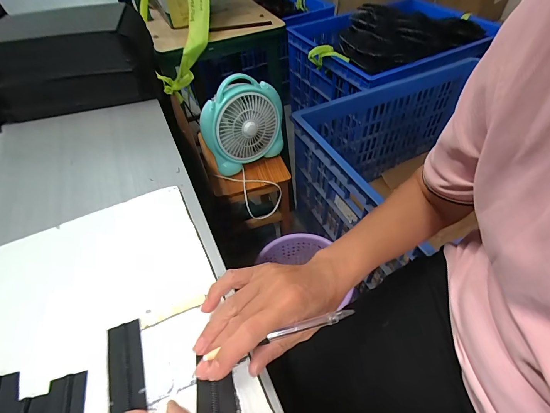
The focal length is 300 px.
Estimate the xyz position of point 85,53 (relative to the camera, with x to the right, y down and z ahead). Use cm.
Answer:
(-31.0, -24.9, 49.6)

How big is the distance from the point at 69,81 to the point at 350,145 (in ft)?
3.06

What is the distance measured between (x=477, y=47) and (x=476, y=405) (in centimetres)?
136.6

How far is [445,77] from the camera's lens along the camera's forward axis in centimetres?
113.3

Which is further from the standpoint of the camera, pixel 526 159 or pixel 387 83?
pixel 387 83

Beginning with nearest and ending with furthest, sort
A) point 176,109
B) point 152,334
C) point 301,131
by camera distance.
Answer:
point 152,334 → point 176,109 → point 301,131

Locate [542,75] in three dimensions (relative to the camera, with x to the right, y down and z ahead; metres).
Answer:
(0.174, -0.085, 0.198)

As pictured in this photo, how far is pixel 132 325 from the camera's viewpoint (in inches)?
11.58

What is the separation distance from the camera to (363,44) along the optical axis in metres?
1.24

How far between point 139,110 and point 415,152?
1.18 m

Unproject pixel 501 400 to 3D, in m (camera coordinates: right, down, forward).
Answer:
(0.205, 0.176, 0.275)

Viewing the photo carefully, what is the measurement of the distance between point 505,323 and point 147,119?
57.0 centimetres

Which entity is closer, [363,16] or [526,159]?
[526,159]

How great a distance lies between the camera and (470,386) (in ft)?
1.02

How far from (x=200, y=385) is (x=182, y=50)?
707 millimetres

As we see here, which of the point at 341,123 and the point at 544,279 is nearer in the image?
the point at 544,279

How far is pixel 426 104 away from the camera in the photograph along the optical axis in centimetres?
119.9

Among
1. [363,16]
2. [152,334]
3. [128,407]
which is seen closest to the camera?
[128,407]

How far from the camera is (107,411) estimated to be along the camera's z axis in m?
0.25

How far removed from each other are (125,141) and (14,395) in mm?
358

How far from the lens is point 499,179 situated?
0.24 m

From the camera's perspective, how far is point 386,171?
4.495ft

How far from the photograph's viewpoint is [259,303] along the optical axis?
266 millimetres
